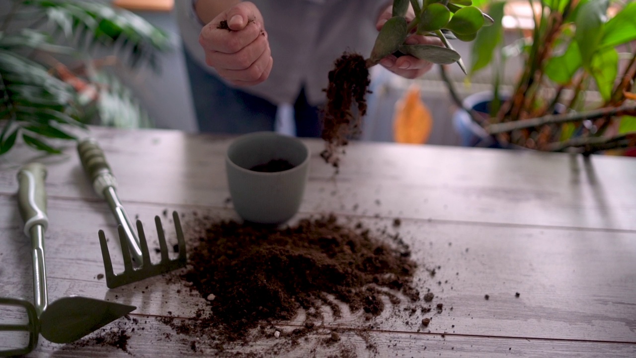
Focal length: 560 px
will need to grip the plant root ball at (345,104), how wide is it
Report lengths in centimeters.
That'd be about 4.9cm.
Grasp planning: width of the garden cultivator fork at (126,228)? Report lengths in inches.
Approximately 3.8in.
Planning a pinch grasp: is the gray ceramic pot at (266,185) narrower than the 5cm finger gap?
no
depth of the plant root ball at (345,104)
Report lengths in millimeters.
Roughly 692mm from the viewpoint.
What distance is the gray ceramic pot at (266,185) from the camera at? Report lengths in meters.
Roughly 0.667m.
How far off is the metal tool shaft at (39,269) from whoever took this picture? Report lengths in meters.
0.604m.
